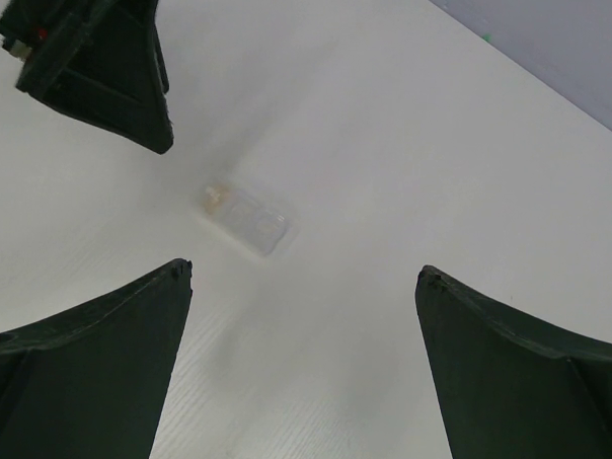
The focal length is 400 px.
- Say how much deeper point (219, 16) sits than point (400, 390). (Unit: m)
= 0.103
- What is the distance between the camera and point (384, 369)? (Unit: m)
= 0.361
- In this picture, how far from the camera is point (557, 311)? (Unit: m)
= 0.407
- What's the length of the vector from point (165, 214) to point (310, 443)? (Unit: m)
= 0.241
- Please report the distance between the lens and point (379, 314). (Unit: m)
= 0.376
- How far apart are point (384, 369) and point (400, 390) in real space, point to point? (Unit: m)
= 0.023
